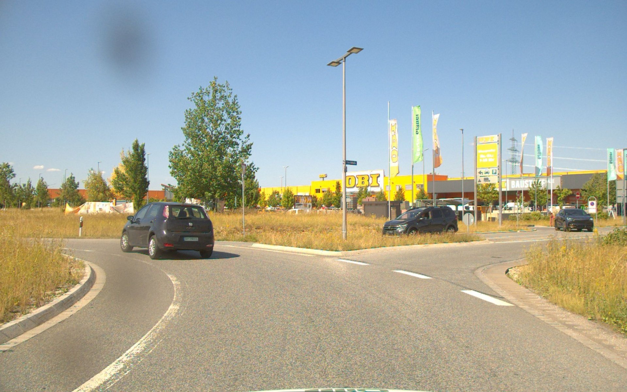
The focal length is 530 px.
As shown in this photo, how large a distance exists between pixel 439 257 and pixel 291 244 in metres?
5.33

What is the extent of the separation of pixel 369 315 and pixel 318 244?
10784 millimetres

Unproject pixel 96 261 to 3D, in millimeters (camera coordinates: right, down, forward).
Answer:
(-5438, 1614, 12934)

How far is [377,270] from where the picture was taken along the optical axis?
12.0 meters

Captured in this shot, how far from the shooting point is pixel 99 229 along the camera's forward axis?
2885 cm

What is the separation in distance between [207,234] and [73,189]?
187 feet

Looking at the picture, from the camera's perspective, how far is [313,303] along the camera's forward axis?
7.95 meters

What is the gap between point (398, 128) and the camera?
41.0m

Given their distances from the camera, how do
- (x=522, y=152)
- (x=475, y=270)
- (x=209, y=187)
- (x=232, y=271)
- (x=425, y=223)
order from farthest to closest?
(x=522, y=152)
(x=209, y=187)
(x=425, y=223)
(x=475, y=270)
(x=232, y=271)

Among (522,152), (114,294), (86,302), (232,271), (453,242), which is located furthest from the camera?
(522,152)

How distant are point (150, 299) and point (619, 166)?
8460 centimetres

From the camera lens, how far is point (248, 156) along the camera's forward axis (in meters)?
41.0

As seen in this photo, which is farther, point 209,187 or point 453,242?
point 209,187

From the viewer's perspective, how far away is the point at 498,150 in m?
42.2

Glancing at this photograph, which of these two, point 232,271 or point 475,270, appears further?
point 475,270

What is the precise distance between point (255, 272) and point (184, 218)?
3.41 m

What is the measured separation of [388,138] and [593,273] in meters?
32.1

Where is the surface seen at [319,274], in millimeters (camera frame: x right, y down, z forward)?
(25, 1624, 10968)

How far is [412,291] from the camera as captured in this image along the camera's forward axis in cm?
907

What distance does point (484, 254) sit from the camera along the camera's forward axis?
17865mm

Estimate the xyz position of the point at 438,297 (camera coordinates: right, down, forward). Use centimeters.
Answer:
(192, 160, 848)

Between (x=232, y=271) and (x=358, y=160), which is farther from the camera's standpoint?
(x=358, y=160)

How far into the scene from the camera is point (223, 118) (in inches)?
1646
